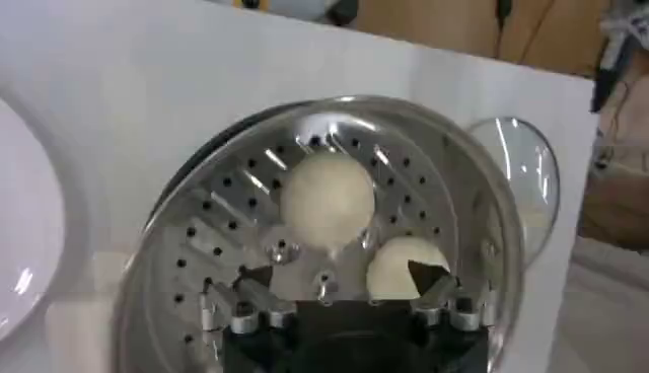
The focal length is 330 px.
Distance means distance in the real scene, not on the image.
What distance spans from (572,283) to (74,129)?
140.1 centimetres

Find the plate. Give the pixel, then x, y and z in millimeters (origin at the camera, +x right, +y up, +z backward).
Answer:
(25, 253), at (-293, -61, -318)

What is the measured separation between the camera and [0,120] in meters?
0.289

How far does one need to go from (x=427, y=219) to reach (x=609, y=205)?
1322 mm

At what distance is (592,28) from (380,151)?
1.788m

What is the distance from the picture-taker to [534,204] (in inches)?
21.75

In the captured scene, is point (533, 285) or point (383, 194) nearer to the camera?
point (383, 194)

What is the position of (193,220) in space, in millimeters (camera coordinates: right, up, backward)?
(-98, -21, -242)

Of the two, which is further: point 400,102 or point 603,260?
point 603,260

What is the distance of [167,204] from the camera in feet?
0.561

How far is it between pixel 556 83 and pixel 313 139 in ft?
1.620

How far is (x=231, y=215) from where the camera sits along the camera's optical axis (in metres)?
0.252

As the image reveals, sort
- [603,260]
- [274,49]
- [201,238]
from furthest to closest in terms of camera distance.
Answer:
[603,260]
[274,49]
[201,238]

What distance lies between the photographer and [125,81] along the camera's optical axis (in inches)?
13.30

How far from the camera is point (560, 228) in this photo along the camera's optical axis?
1.910ft

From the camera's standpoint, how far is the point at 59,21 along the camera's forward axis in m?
0.312

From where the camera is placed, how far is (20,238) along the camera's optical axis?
0.316 metres

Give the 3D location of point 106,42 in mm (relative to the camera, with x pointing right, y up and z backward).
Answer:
(-220, 149, -327)

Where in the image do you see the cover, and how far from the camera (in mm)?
[519, 167], 534 mm
